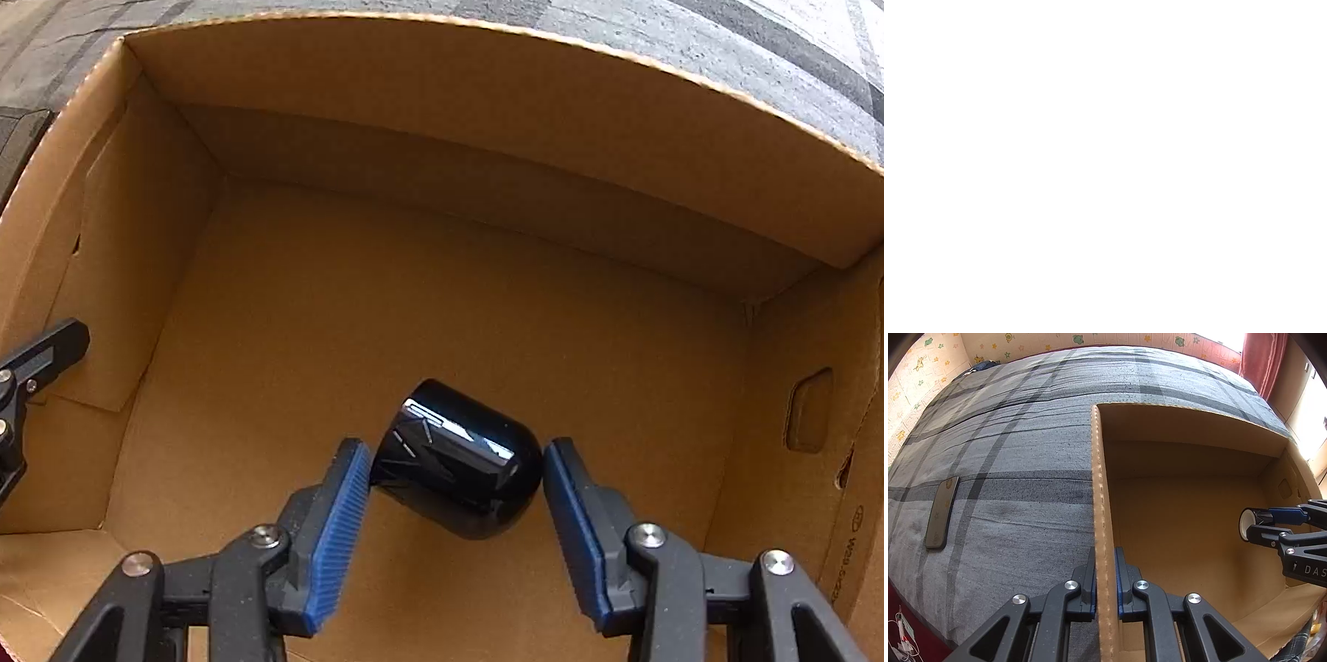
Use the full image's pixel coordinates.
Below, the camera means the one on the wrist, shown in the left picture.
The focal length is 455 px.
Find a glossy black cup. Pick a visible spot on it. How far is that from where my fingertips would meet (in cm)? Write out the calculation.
Where the fingertips would meet: pixel (461, 458), depth ≈ 12.9 cm
Glossy black cup: pixel (466, 471), depth ≈ 11.2 cm
Forward = object depth - fingertip depth = 11.2 - 12.9 = -1.7 cm
Right of the fingertips ≈ 0.1 cm
Down from the fingertips ≈ -0.1 cm
Distance = √(forward² + right² + down²) = √((-1.7)² + 0.1² + (-0.1)²) = 1.7 cm
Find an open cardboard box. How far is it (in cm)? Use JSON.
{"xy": [502, 66], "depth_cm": 10.3}
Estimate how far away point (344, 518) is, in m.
0.087
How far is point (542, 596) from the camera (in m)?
0.160
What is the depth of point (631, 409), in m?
0.176
